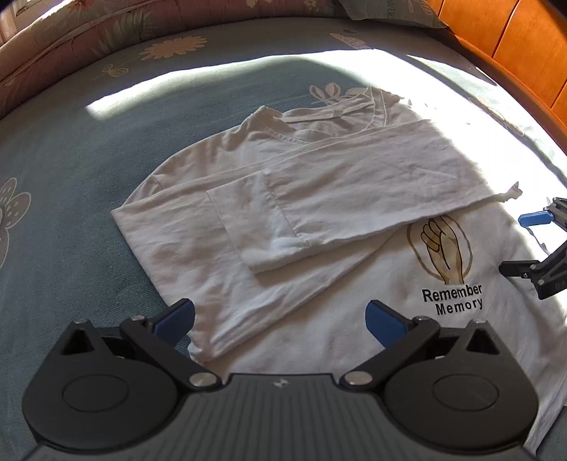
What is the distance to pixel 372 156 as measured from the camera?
0.885 feet

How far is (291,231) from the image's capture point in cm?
21.4

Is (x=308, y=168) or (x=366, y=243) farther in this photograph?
(x=308, y=168)

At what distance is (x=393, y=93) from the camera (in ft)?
1.103

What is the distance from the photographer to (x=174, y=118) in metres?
0.287

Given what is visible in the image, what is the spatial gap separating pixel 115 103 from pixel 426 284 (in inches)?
18.34

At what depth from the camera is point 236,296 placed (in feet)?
0.605

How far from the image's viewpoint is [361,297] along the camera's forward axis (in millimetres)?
195

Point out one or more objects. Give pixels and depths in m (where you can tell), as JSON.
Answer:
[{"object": "white long-sleeved shirt", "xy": [319, 227], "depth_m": 0.219}, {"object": "wooden headboard", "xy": [513, 43]}, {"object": "blue bed cover", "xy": [71, 184], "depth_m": 0.230}]

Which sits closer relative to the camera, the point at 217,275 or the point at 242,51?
the point at 217,275

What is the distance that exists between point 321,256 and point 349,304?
4.4 centimetres

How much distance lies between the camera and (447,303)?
19.5 cm

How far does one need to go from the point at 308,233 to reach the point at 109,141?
268 mm

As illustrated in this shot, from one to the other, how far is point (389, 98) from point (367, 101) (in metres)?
0.042

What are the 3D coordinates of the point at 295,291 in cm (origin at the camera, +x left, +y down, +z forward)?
(-1.0, 3.8, 19.2)

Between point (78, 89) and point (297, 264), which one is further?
point (78, 89)

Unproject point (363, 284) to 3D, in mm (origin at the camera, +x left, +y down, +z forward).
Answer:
(-65, 35, 200)

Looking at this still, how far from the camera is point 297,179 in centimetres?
24.4
